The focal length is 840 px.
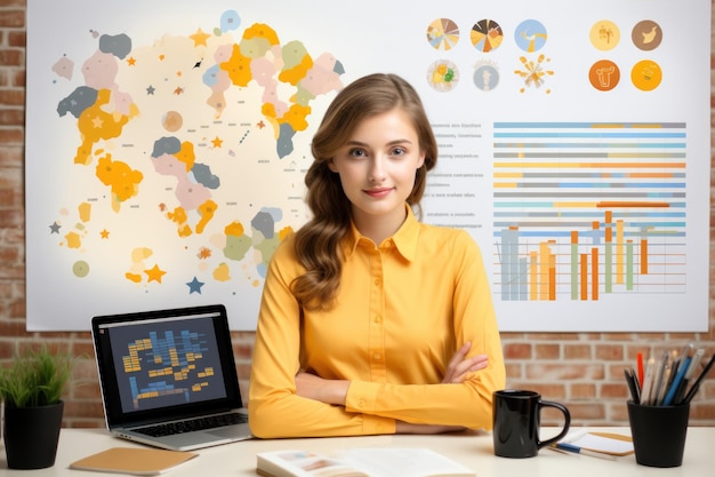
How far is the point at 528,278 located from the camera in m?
3.15

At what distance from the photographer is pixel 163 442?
5.57 feet

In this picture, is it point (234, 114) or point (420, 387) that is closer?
point (420, 387)

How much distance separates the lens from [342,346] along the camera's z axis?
2.00 m

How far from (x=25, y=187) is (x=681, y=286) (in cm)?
248

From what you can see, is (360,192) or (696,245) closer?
(360,192)

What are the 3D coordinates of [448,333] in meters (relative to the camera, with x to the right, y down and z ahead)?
(0.22, 0.23, 2.03)

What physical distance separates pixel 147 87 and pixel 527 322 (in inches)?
65.7

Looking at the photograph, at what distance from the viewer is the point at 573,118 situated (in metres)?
3.15

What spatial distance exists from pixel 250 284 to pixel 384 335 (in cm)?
125

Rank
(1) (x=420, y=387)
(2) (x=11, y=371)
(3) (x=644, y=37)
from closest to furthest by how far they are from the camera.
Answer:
(2) (x=11, y=371), (1) (x=420, y=387), (3) (x=644, y=37)

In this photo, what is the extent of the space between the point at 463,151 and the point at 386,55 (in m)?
0.46

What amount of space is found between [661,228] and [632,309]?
324 mm

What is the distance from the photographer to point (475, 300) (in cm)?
200

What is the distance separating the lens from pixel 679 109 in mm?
3146

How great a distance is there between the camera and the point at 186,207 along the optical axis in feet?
10.4

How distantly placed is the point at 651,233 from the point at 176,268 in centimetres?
179

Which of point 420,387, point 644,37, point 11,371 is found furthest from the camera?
point 644,37

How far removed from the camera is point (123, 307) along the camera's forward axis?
10.4 feet

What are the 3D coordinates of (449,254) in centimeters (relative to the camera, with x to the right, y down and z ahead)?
(23, 4, 208)

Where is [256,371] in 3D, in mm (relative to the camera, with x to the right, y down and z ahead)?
(-229, 300, 1907)

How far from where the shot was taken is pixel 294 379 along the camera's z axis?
194 cm

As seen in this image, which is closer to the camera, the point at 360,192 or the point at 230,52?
the point at 360,192
